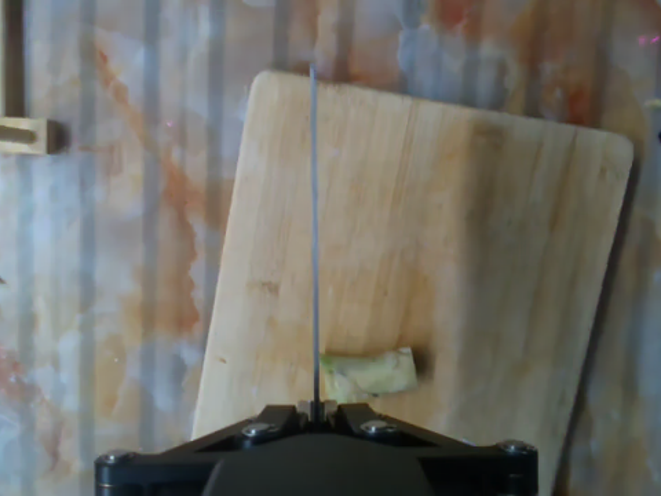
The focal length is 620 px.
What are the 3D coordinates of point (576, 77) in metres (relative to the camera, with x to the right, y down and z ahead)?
(0.153, -0.106, 0.389)

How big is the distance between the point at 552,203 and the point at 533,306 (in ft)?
0.21

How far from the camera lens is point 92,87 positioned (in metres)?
0.39

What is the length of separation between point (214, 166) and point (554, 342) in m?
0.24

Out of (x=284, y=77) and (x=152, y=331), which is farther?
(x=152, y=331)

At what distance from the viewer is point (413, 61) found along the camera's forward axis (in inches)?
15.25

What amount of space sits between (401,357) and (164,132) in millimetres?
204

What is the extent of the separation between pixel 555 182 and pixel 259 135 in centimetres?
18.2

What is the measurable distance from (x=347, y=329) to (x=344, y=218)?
2.77 inches

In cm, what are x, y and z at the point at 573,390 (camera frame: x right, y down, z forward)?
(15.5, 9.1, 39.9)

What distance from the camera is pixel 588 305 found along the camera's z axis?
0.39m

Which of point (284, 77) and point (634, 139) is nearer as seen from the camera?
point (284, 77)

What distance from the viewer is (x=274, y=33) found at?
385 millimetres

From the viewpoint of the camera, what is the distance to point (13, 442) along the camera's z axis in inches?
16.43

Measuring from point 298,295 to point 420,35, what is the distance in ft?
0.58

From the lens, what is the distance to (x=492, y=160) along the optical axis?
0.38 meters

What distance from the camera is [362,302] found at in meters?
0.39

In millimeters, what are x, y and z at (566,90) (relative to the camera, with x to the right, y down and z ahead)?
(148, -99, 390)

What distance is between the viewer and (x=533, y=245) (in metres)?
0.39

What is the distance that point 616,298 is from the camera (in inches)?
16.02
